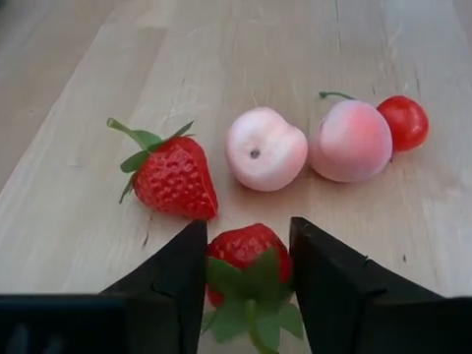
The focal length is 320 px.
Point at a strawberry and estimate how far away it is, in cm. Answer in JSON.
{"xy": [250, 265], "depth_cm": 9.1}
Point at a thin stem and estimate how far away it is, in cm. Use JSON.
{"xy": [324, 93], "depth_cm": 17.1}
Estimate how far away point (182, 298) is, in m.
0.07
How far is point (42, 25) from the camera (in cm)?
22.1
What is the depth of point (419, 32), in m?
0.20
